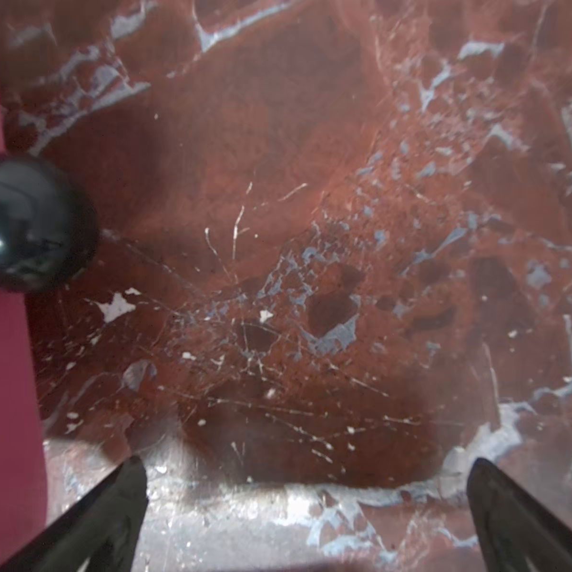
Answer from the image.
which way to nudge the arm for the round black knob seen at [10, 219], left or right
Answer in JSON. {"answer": "left"}
